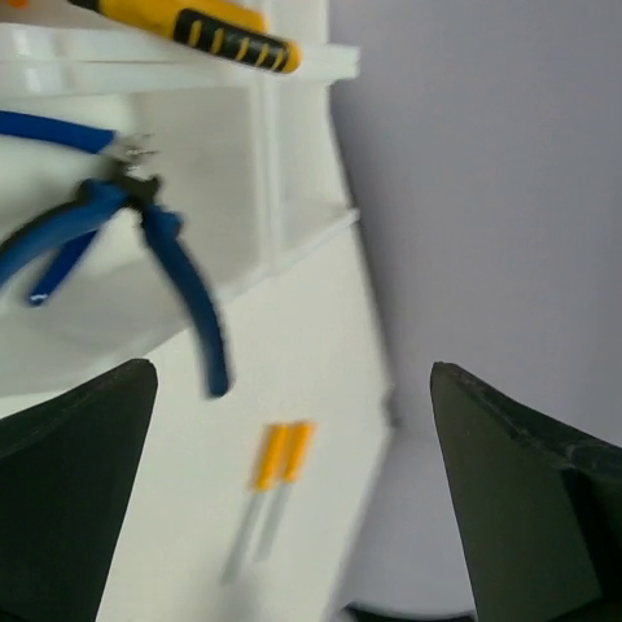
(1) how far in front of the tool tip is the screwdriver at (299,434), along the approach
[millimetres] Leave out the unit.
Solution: 173
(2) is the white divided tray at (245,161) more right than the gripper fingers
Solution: No
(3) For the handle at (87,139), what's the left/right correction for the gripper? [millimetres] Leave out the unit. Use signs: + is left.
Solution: 108
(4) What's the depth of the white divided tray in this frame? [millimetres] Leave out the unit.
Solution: 290
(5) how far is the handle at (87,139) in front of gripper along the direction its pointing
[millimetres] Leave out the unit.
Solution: 150
